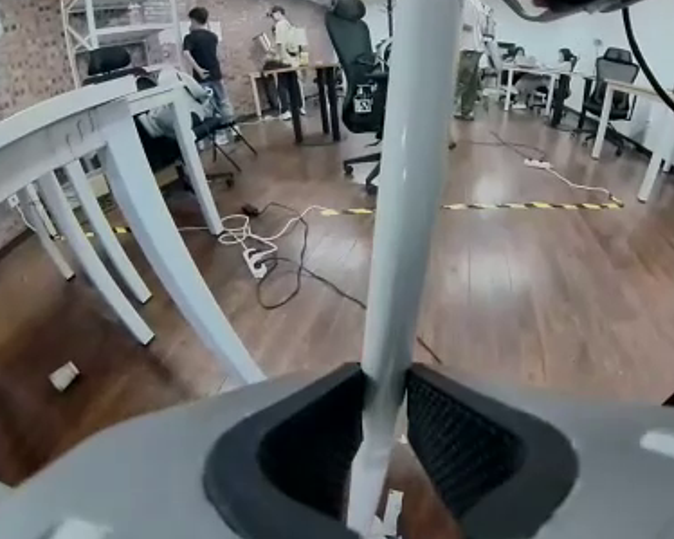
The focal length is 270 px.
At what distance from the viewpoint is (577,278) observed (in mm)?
852

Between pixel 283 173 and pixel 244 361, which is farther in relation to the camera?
pixel 283 173

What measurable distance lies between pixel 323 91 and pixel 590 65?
4572 mm

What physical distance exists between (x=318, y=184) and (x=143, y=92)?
1131 mm

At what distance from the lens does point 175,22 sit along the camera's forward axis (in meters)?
2.130

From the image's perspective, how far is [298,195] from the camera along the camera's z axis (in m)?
1.676

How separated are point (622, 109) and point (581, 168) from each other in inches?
53.43

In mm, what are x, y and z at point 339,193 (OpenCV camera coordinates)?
(11, -463, 1628)

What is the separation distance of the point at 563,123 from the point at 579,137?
0.892 meters

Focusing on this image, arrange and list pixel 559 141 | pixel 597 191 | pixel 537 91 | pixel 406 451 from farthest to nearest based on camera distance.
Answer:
1. pixel 537 91
2. pixel 559 141
3. pixel 597 191
4. pixel 406 451

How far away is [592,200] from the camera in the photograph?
1.238 metres

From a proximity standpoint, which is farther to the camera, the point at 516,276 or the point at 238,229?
the point at 238,229

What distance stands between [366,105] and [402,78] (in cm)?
151.9

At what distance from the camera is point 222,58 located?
343.4 centimetres

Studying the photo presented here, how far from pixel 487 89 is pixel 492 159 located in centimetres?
358.9

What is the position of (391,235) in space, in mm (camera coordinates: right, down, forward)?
(17, -11, 83)

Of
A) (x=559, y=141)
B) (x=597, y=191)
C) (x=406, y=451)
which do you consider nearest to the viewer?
(x=406, y=451)

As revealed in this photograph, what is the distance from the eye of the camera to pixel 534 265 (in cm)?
95.1

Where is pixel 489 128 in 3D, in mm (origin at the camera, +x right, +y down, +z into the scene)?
(1728, -1599, 2547)

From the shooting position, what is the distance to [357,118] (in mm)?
1386

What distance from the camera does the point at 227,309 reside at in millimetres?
1021

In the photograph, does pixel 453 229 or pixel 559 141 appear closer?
pixel 453 229

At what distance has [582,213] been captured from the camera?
115.8 centimetres
